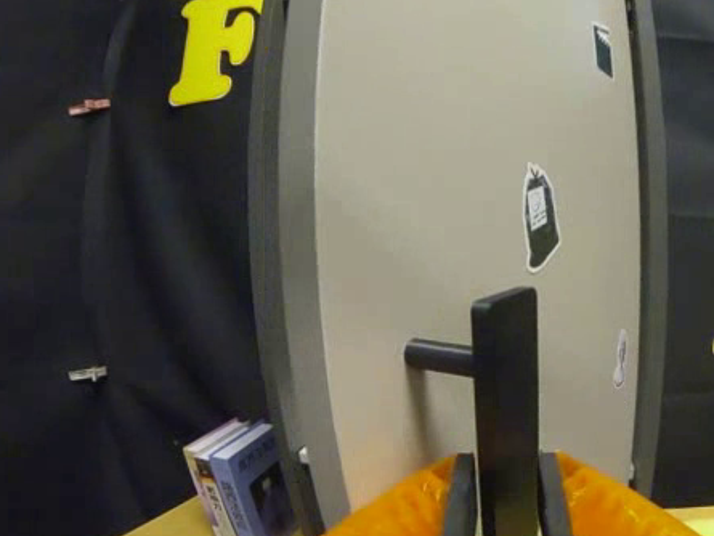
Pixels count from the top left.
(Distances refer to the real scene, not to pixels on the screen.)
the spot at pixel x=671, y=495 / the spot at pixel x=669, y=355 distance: 38.9 cm
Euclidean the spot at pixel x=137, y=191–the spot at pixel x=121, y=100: 26.8 cm
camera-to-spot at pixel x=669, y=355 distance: 87.6 cm
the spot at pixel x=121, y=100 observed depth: 113.5 cm
